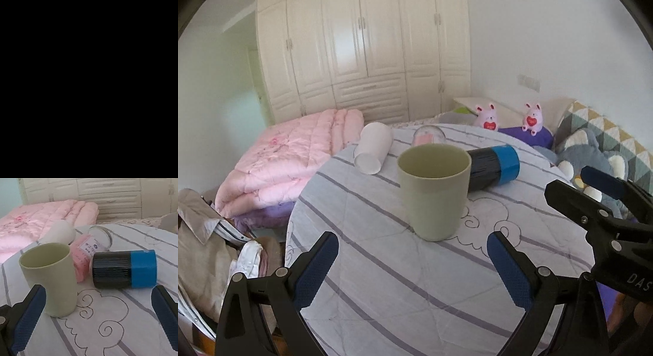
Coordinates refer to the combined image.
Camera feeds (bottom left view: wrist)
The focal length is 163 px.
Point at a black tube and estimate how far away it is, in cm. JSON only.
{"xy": [124, 269], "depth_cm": 25.4}
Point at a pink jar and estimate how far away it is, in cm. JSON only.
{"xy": [86, 253], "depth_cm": 30.3}
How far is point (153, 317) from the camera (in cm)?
21.7
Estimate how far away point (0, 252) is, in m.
0.962
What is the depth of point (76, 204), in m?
1.590
